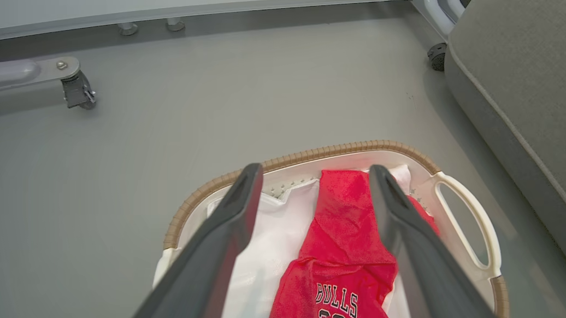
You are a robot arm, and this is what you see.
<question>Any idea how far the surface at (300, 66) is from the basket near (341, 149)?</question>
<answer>Approximately 0.328 m.</answer>
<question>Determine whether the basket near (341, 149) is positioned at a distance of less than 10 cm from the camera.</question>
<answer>No.</answer>
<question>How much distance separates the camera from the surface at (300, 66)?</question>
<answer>Approximately 0.562 m.</answer>
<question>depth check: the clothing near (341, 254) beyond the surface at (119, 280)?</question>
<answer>No.</answer>
